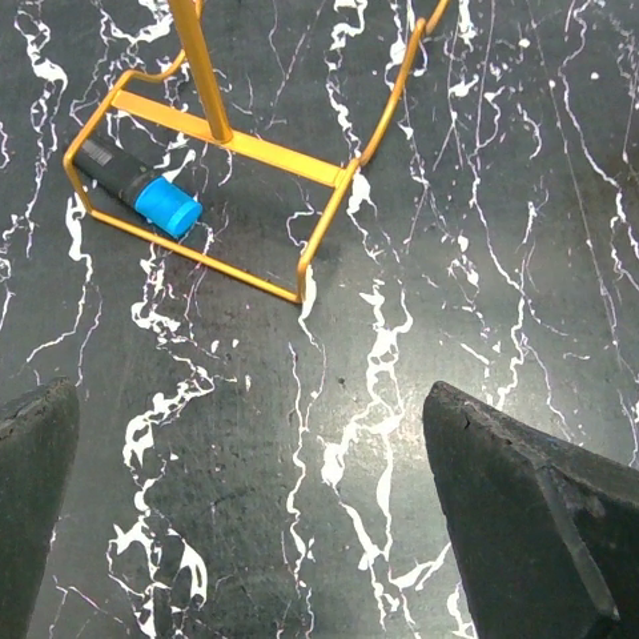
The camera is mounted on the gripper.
Query: From the camera's view, is it false that the blue cap seen at (168,207) is to the right of the gripper?
Result: yes
Query: If I rotate the picture 90 degrees clockwise, is the gripper above or below the blue cap seen at (168,207)?
Result: below
